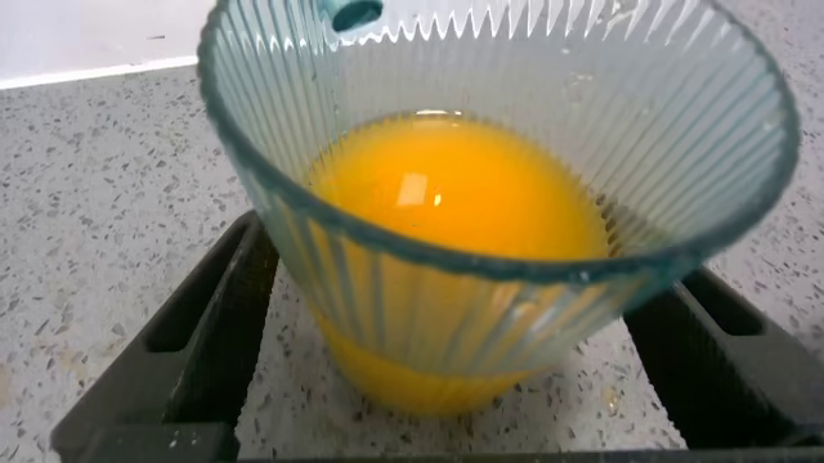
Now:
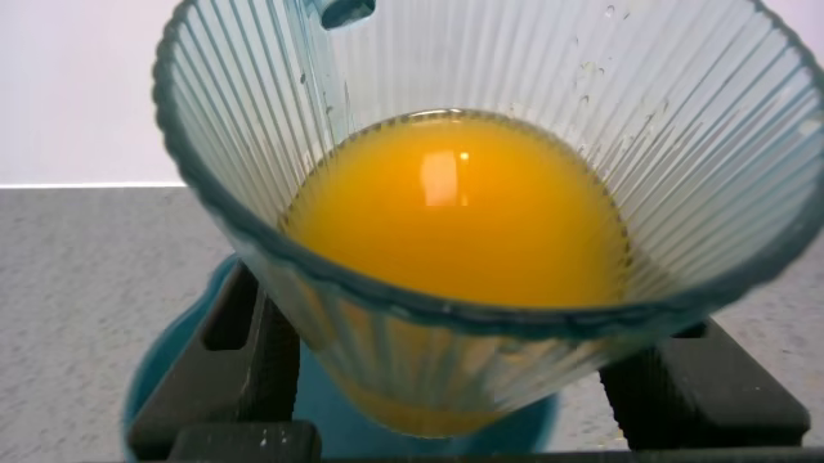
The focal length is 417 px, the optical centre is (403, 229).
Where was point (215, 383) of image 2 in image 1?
on the gripper
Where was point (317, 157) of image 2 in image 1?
moved
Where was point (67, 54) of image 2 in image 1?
out of view
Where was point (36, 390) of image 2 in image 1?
out of view
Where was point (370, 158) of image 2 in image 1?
moved
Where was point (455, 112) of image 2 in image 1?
moved
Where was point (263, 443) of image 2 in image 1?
on the gripper
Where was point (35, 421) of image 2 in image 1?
out of view
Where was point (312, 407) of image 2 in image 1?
out of view
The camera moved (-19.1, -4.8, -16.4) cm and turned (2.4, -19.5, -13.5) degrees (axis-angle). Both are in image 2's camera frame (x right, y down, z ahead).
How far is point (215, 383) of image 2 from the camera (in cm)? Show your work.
Same point in image 1: it moves with the camera, so can't triangulate
Depth ≈ 7.0 cm
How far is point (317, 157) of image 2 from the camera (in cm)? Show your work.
Same point in image 1: it moved, so can't triangulate
Depth ≈ 11.9 cm
